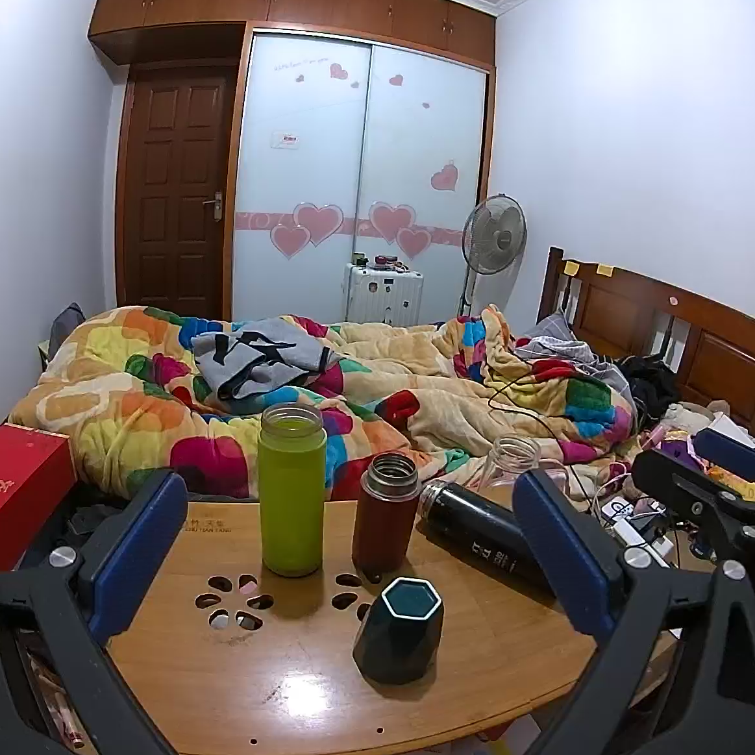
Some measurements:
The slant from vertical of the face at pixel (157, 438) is 56 deg.
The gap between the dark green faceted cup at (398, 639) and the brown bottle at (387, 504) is 8.5 centimeters.
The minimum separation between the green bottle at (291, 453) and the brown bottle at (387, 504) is 3.4 centimeters.
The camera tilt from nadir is 68 deg.
